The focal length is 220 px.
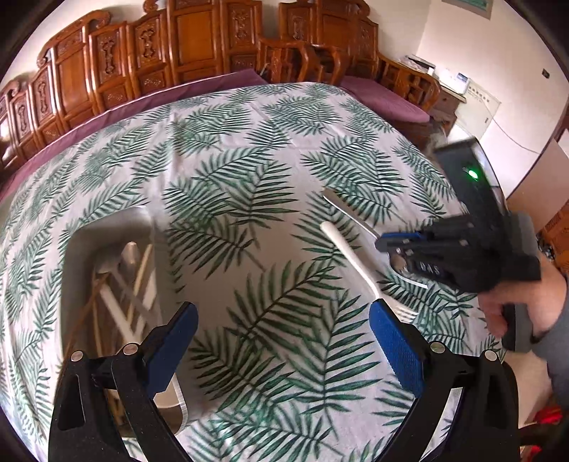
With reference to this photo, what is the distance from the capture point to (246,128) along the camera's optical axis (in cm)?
35.9

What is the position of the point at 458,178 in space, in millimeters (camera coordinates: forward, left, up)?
(104, -112, 41)

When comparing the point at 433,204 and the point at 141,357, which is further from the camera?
the point at 433,204

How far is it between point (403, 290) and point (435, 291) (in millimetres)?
53

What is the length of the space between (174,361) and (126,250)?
0.173 meters

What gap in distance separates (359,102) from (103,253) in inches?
26.28

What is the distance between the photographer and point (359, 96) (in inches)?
29.18

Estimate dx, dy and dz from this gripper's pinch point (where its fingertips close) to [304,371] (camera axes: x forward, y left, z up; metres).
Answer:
(0.040, -0.018, -0.081)

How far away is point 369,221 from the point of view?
0.876 ft

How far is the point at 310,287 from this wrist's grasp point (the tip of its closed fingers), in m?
0.088

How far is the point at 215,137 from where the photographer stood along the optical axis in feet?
1.105

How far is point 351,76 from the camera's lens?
3.337 feet

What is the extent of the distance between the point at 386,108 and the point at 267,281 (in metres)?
0.945

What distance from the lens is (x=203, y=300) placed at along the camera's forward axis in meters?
0.196

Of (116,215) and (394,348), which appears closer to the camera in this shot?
(394,348)

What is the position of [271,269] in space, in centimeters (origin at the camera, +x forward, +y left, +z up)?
(22.1, 1.2, -2.8)

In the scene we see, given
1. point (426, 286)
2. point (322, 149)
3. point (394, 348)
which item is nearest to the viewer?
point (394, 348)

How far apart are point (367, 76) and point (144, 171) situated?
59.14 inches

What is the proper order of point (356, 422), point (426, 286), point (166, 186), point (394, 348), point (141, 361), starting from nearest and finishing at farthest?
point (141, 361) < point (394, 348) < point (356, 422) < point (426, 286) < point (166, 186)

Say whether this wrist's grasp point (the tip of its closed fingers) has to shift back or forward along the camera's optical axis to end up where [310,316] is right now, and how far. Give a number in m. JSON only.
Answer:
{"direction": "forward", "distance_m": 0.068}

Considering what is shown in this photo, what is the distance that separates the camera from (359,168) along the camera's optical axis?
324 mm

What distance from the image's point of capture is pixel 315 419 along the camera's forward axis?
0.145 m

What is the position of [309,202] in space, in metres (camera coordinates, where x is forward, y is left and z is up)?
(0.273, -0.032, 0.051)

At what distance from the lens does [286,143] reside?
1.117ft

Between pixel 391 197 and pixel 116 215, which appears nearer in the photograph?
pixel 116 215

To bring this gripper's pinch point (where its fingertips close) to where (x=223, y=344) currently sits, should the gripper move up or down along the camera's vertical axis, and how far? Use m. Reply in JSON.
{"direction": "down", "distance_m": 0.057}

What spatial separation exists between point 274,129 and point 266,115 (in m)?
0.067
